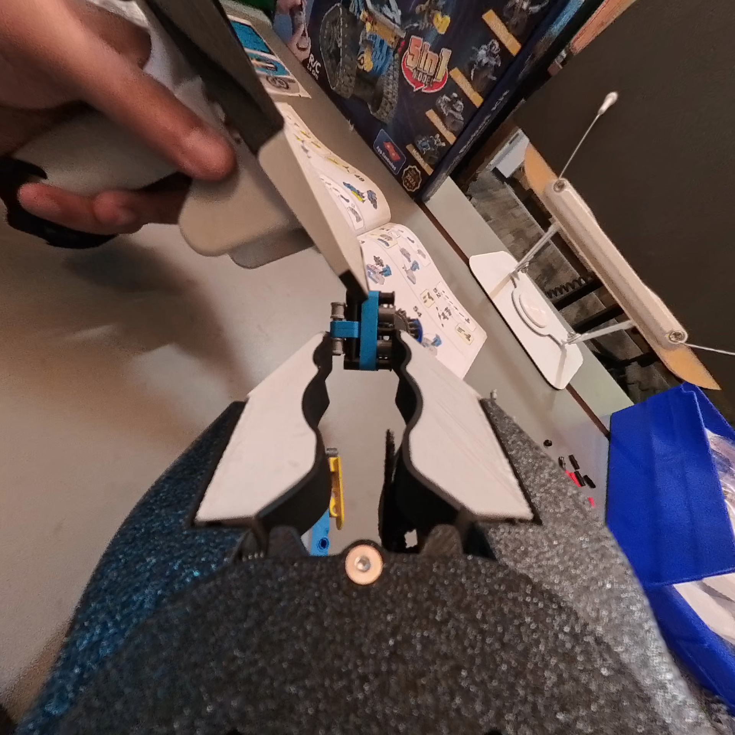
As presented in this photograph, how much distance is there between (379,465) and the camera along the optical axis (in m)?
0.222

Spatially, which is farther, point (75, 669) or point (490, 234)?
point (490, 234)

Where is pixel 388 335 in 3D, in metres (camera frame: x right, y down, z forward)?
(0.011, -0.016, 0.155)

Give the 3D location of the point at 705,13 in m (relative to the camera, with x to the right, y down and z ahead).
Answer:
(0.300, -0.314, 0.274)

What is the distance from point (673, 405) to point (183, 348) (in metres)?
0.545

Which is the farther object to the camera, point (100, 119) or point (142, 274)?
point (142, 274)

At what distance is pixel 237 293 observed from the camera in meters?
0.222

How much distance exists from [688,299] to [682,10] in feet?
0.855

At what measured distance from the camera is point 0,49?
3.60 inches

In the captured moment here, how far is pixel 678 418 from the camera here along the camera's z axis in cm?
37.0

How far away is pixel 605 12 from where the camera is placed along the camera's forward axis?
3.341ft

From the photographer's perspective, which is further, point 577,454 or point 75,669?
point 577,454

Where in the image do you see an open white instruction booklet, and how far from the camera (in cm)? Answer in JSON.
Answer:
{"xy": [401, 270], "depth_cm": 32.5}

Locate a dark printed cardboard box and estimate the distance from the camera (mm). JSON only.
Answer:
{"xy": [405, 71], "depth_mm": 361}

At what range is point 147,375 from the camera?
0.169m

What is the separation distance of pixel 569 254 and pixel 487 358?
374.0cm

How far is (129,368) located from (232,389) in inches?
2.05

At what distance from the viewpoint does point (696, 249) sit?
293 millimetres

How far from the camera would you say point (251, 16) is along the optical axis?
417 mm
